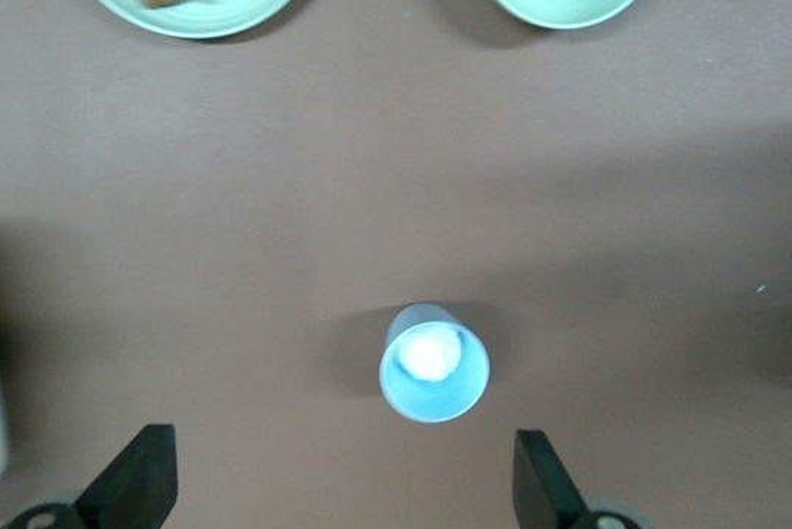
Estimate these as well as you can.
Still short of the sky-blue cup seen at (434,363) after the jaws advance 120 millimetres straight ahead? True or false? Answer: true
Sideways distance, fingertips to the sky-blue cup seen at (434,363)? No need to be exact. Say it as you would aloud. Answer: right fifty-two millimetres
